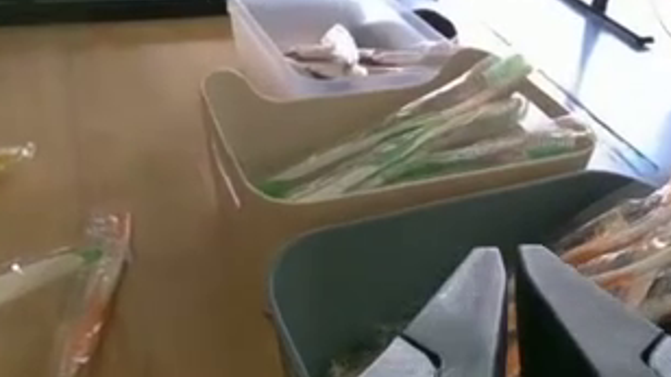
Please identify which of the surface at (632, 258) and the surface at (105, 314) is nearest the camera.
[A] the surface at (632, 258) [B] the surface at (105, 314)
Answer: [A]
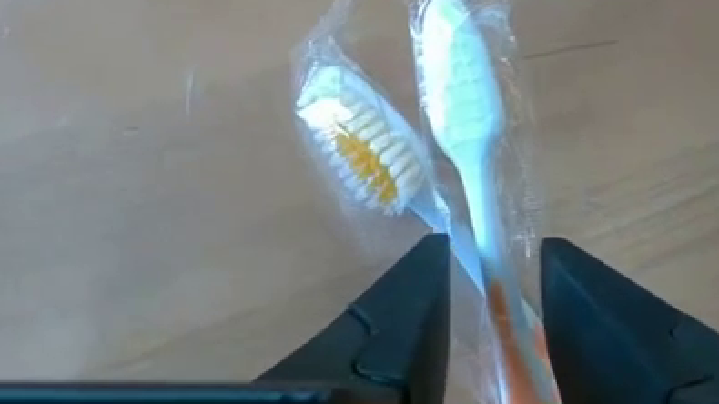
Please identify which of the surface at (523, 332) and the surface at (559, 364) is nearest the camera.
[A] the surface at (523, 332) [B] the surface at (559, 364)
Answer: [B]
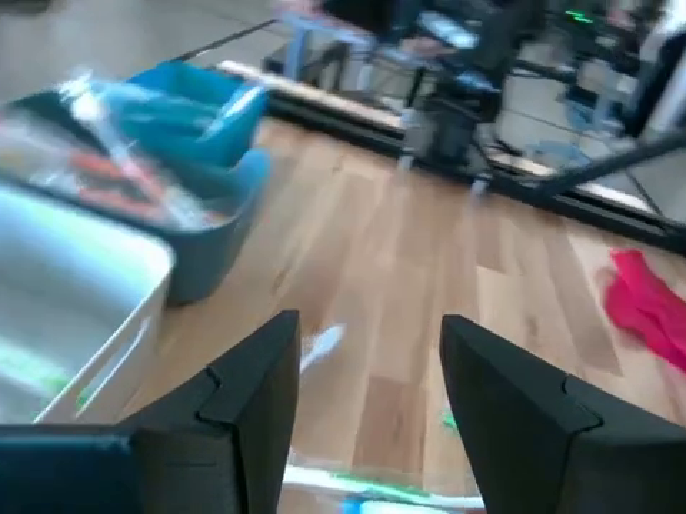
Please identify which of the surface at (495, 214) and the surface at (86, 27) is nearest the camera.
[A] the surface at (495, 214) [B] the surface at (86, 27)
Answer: [A]
